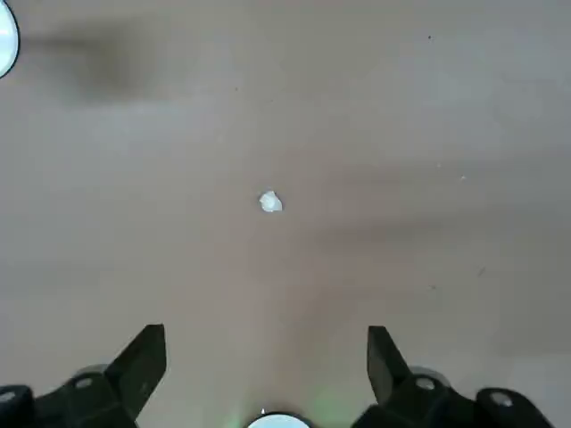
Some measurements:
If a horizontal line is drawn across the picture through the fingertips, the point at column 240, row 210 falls above it.
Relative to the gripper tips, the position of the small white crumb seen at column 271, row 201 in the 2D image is higher.
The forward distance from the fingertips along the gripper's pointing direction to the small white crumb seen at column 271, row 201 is 41.0 cm.
